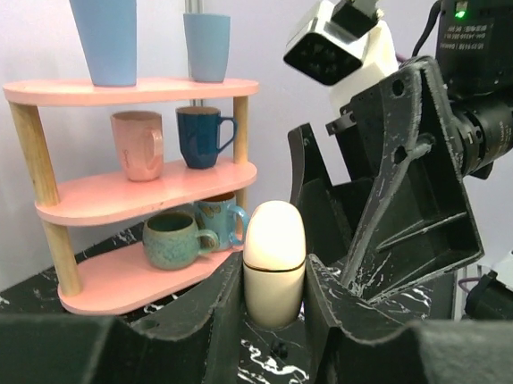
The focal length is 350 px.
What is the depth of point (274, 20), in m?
0.78
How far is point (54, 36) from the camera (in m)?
0.60
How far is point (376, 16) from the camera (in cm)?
19.9
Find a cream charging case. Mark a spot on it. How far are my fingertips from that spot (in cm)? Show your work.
Where the fingertips would meet: at (272, 262), depth ≈ 14.9 cm
Cream charging case: at (274, 245), depth ≈ 12.3 cm
Forward = object depth − fingertip depth = 12.3 − 14.9 = -2.6 cm
Right of the fingertips ≈ 0.1 cm
Down from the fingertips ≈ -0.9 cm
Distance = √(forward² + right² + down²) = √((-2.6)² + 0.1² + (-0.9)²) = 2.8 cm
